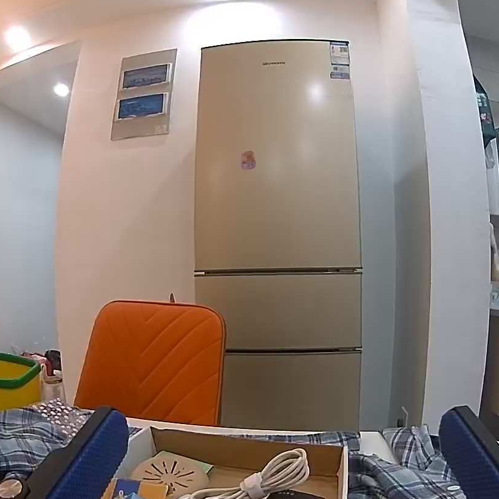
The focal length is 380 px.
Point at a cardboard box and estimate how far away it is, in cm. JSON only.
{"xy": [236, 456], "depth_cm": 40.6}
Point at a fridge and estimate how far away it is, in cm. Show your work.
Location: (276, 184)
Endpoints: (195, 235), (359, 235)
Span in the image = 359 − 195 = 164 px
Physical span ≈ 51.3 cm
Depth = focal length × physical span / span in the image = 380 × 51.3 / 164 = 118.9 cm
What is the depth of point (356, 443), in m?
0.478
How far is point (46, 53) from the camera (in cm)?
166.6
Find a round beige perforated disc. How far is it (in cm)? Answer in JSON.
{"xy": [185, 478], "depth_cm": 34.4}
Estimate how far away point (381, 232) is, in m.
1.634
